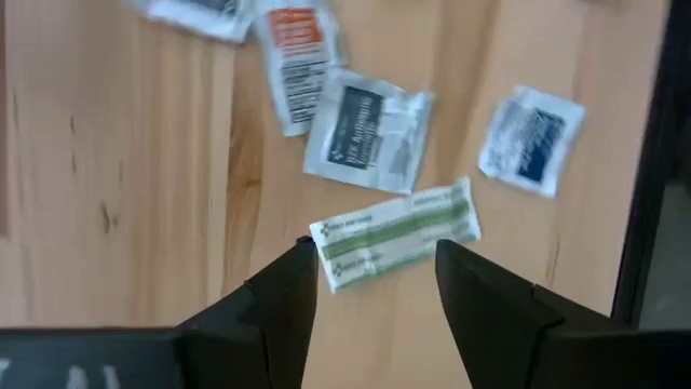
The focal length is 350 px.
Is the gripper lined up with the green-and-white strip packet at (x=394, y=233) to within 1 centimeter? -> nope
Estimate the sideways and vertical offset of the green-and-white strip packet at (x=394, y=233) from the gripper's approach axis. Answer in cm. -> Right: 1.3 centimeters, then down: 2.2 centimeters.
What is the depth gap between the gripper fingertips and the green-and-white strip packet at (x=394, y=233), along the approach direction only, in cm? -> About 6.2 centimeters.
